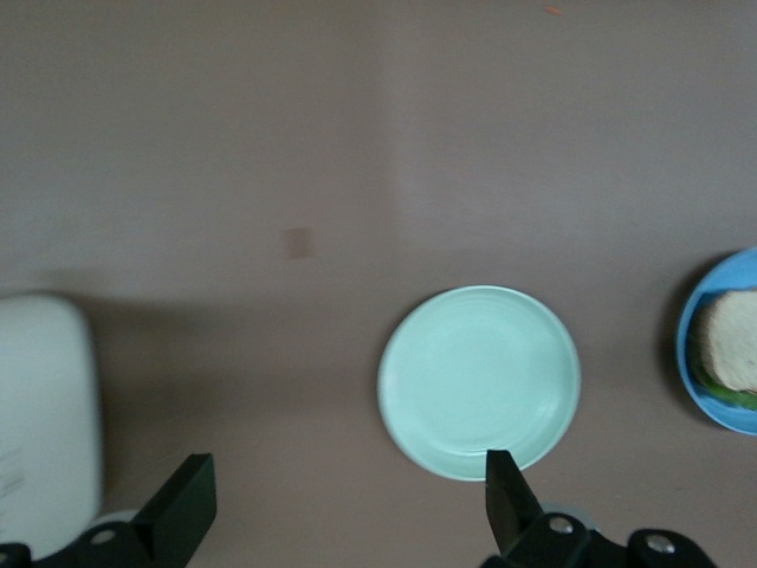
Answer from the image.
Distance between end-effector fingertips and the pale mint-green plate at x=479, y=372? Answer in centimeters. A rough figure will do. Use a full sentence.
From the end effector fingertips to the pale mint-green plate it is 33 cm.

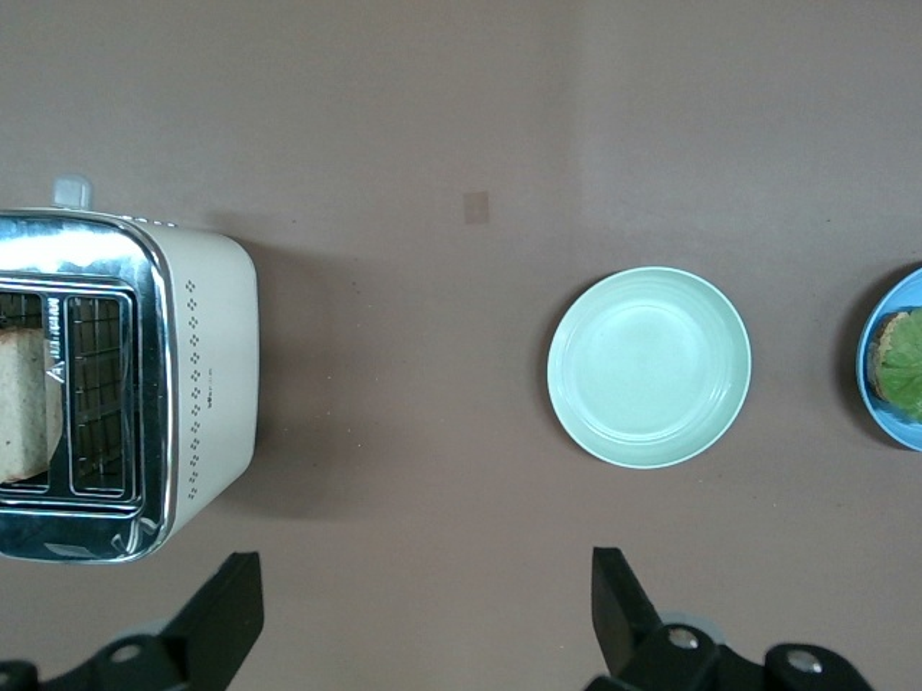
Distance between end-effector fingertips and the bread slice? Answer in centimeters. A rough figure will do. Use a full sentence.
From the end effector fingertips to the bread slice it is 36 cm.

